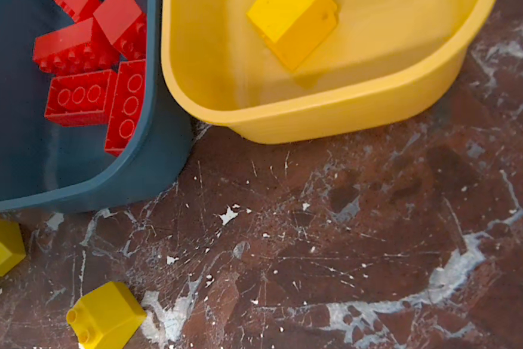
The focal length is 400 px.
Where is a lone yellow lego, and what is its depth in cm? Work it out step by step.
Pixel: (106, 317)
Edge pixels: (88, 294), (125, 345)
Size in pixels = √((125 − 88)² + (345 − 294)²) = 63 px
Physical size ≈ 4.0 cm
Depth = focal length × physical size / size in pixels = 400 × 4.0 / 63 = 25.4 cm
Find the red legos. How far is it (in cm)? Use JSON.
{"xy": [89, 48], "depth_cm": 30.9}
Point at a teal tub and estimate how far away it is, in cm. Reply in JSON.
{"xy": [16, 36], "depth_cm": 33.1}
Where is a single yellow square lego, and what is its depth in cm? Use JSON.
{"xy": [291, 12], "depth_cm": 23.3}
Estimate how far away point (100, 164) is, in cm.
31.5
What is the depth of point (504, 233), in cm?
19.7
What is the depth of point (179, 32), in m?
0.233
